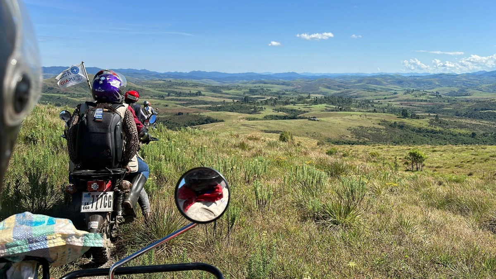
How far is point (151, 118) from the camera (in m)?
5.152
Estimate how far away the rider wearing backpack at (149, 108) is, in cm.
624.2
